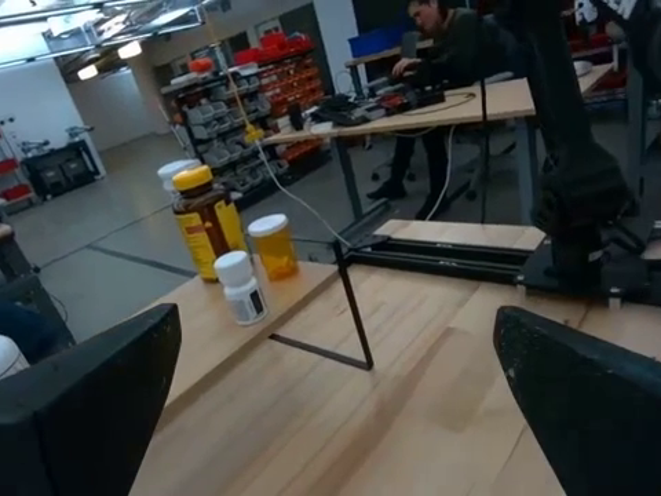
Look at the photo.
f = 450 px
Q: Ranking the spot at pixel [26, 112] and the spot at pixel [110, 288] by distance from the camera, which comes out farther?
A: The spot at pixel [26, 112] sits farther back.
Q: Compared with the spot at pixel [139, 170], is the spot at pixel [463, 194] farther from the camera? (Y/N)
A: N
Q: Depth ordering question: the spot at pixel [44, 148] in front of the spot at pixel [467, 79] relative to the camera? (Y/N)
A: N
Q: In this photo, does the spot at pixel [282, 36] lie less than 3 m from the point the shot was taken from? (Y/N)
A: N
